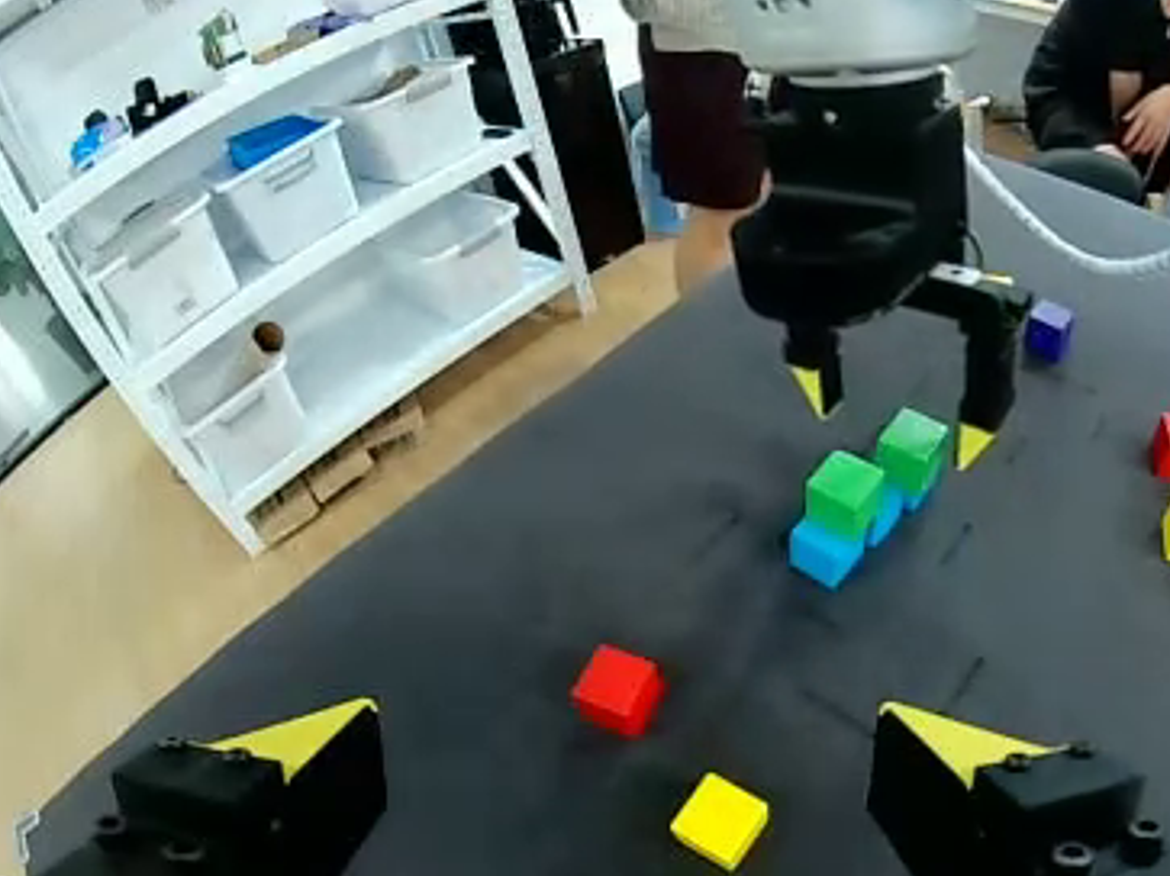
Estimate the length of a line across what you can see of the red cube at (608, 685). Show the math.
Real size ≈ 3.8 cm
Opposite edges: (581, 674), (654, 706)
Size in the image = √((654 − 581)² + (706 − 674)²) = 80 px
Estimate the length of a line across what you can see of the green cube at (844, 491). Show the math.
Real size ≈ 4.1 cm
Opposite edges: (826, 529), (862, 457)
Size in the image = √((862 − 826)² + (529 − 457)²) = 80 px
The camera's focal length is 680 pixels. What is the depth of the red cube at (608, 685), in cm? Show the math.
Depth = focal length × real size / size in the image = 680 × 3.8 / 80 = 32.3 cm
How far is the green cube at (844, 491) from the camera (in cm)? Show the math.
Depth = focal length × real size / size in the image = 680 × 4.1 / 80 = 34.8 cm
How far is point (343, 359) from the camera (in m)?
1.696
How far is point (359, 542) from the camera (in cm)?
44.2
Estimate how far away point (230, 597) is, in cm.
143.1
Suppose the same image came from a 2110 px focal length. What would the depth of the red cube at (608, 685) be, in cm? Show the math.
Depth = focal length × real size / size in the image = 2110 × 3.8 / 80 = 100.2 cm
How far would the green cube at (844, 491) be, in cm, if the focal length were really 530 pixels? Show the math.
Depth = focal length × real size / size in the image = 530 × 4.1 / 80 = 27.2 cm
